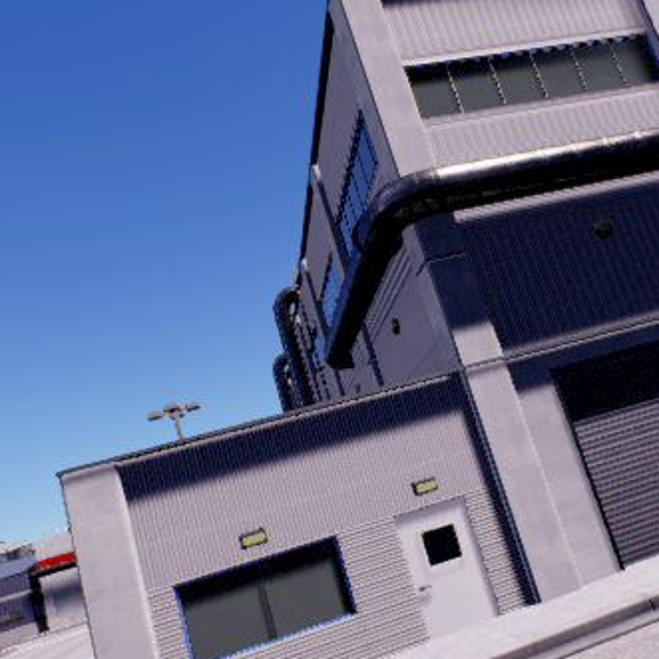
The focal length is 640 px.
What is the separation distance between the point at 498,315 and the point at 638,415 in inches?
154

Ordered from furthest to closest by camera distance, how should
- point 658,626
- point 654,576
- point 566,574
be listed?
1. point 566,574
2. point 654,576
3. point 658,626

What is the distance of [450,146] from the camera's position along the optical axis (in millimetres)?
15107

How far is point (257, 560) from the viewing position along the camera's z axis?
39.0 feet

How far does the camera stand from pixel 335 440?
12673 mm

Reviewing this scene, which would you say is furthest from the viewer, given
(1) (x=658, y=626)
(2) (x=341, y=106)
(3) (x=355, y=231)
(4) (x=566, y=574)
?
(2) (x=341, y=106)

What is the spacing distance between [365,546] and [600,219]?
9.22m

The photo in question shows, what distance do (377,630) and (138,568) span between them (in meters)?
4.53

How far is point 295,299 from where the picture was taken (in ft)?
119

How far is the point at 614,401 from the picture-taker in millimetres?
13763

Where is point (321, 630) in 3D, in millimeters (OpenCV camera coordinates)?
(-122, 5626, 11528)

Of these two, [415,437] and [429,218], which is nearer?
[415,437]

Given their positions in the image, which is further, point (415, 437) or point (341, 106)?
point (341, 106)

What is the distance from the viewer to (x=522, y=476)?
41.1 feet

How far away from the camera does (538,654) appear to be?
9.36m

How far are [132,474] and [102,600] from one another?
7.32ft

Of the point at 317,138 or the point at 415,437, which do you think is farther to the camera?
the point at 317,138

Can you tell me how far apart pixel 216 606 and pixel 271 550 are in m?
1.40

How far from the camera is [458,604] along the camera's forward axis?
11.9 m

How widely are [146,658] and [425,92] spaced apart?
531 inches

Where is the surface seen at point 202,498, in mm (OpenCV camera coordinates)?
(-2370, 3248, 12117)

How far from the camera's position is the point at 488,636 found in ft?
34.9

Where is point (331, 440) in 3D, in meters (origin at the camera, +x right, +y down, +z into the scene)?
(0.08, 2.27, 12.66)
